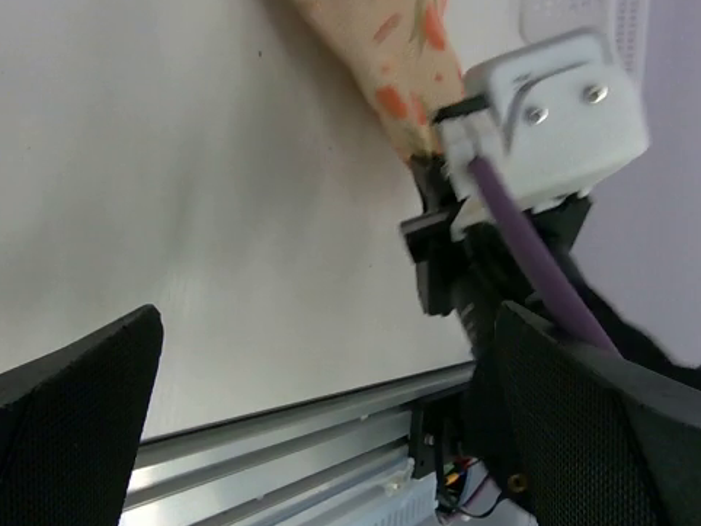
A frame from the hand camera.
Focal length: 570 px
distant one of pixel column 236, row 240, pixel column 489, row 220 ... pixel column 236, row 240
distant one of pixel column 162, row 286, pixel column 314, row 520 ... pixel column 314, row 520
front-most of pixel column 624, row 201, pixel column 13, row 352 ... pixel column 13, row 352
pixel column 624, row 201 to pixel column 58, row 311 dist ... 0.748 m
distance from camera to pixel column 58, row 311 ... 0.231 m
